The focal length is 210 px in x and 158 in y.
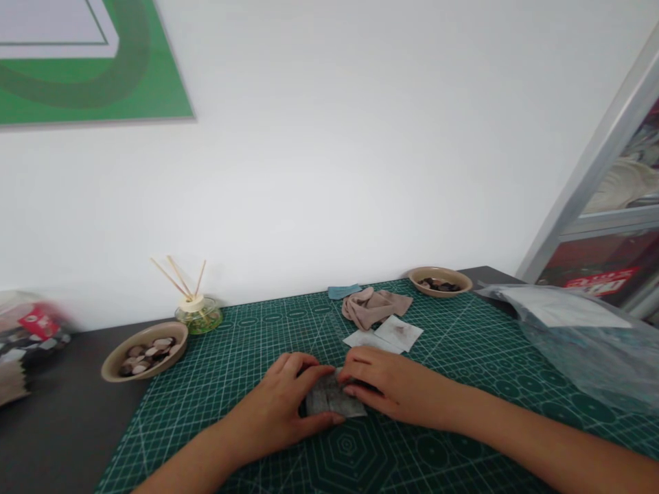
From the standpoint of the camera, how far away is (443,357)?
32.7 cm

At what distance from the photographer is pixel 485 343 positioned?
13.78 inches

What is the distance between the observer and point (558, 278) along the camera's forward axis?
88.5cm

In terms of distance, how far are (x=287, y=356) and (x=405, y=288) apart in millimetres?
315

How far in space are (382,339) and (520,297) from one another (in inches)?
10.67

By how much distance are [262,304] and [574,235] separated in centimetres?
80.5

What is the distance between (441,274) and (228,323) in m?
0.452

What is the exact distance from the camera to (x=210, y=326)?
37.5 cm

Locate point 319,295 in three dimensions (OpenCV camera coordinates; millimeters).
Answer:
(-24, 145, 477)

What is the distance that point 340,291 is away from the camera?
479 mm

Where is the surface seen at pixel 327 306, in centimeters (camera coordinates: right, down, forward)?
(-0.8, 16.3, 44.2)

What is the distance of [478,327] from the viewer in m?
0.383

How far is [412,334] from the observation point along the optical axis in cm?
36.5

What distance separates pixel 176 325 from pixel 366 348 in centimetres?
31.0

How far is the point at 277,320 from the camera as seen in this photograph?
40.1cm

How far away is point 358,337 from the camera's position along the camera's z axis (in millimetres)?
359

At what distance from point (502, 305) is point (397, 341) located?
0.239 meters

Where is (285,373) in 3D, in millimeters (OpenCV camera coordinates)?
(-56, 211, 263)
